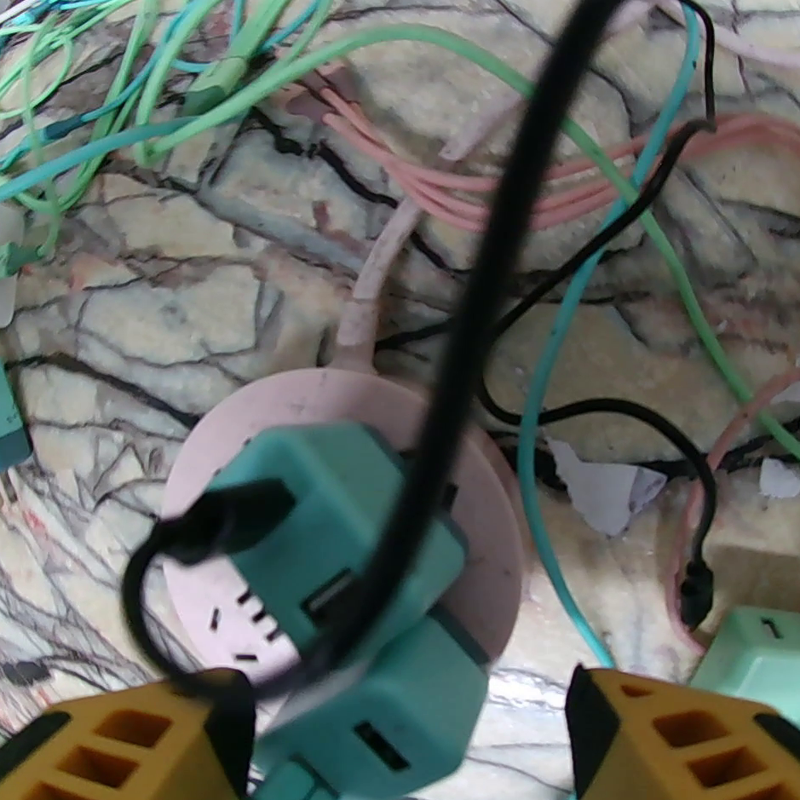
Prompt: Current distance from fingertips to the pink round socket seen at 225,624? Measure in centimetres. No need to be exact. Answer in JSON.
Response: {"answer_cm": 8}

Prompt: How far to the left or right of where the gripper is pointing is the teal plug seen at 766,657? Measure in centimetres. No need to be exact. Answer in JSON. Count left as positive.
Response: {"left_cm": -8}

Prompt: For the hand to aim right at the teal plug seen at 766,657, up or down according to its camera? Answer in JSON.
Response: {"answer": "down"}

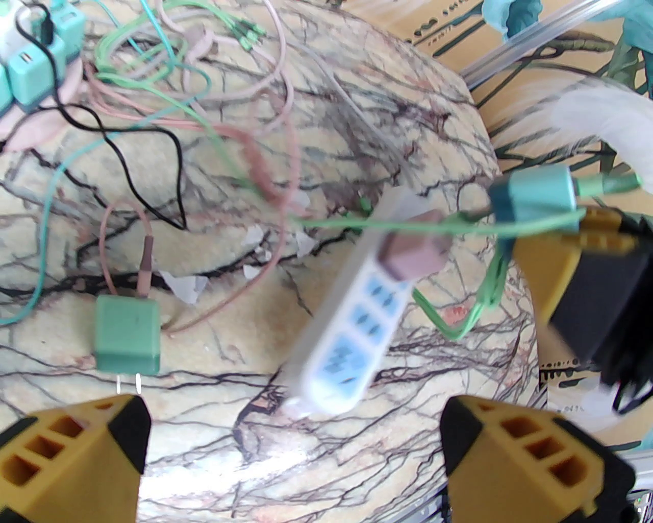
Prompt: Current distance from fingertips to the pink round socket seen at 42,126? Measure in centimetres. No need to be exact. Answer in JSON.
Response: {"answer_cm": 24}

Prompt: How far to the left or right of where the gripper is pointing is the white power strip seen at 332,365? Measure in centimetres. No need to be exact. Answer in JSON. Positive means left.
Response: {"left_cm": -3}

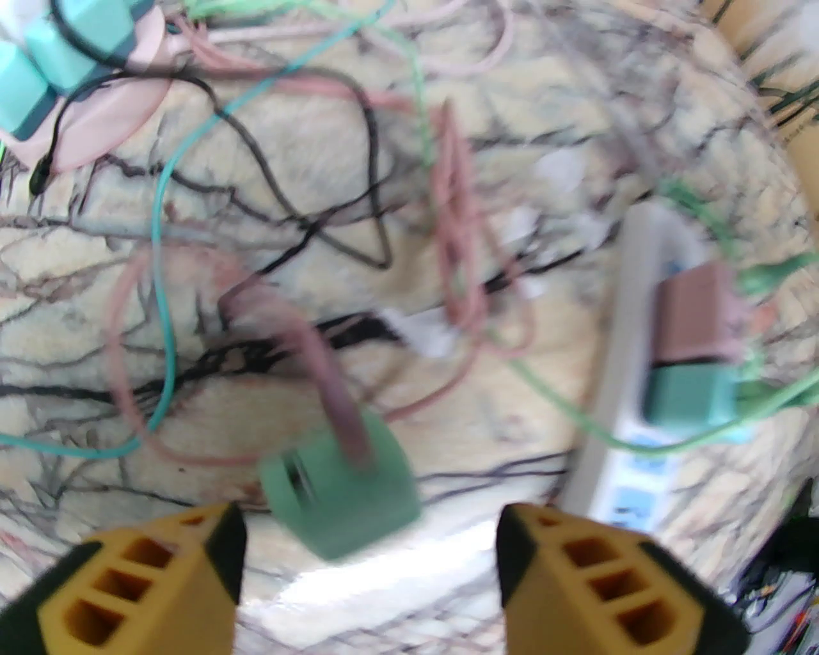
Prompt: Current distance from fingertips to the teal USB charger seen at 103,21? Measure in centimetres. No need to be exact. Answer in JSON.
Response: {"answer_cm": 19}

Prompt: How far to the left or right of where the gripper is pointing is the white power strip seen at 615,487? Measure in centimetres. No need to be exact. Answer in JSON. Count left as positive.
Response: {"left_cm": -11}

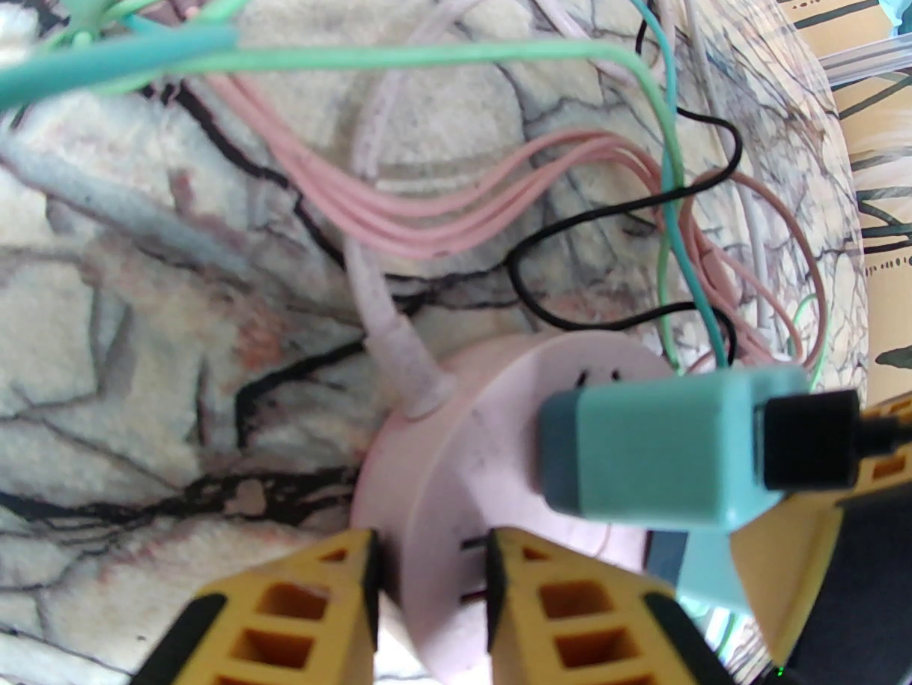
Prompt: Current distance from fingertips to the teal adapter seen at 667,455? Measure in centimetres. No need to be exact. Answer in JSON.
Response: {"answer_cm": 5}

